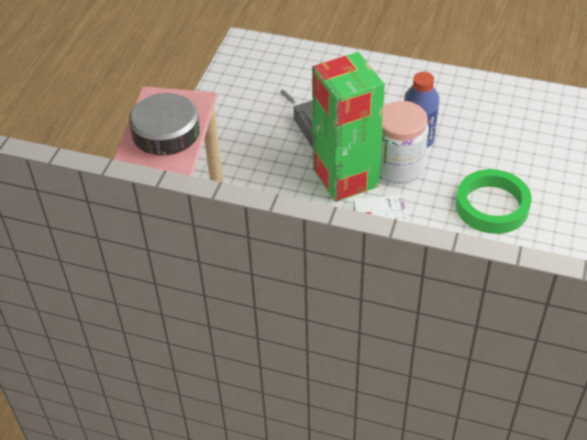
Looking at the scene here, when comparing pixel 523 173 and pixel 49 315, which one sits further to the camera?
pixel 523 173

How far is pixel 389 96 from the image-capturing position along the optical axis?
4.868 ft

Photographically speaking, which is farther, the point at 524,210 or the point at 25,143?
the point at 524,210

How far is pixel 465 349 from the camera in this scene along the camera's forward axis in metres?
0.78

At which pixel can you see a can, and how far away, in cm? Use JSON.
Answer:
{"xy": [164, 124], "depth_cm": 114.1}

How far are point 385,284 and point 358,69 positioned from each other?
21.27 inches

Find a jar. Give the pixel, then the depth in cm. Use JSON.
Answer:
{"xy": [403, 142], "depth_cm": 129.3}

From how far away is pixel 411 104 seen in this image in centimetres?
132.0

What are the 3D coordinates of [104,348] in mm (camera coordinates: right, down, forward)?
(-194, 132, 968)

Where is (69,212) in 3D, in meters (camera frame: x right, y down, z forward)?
(-0.192, -0.007, 0.809)

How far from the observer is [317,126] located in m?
1.29

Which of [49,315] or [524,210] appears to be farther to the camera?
[524,210]

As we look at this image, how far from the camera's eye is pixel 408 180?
1346mm

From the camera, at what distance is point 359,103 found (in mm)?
1214

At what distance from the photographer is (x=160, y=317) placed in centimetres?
89.0

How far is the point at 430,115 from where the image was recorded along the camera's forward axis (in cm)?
135.6

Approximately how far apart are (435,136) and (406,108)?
0.11 m

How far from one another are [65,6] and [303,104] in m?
1.92

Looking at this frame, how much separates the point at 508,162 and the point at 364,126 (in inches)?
10.19
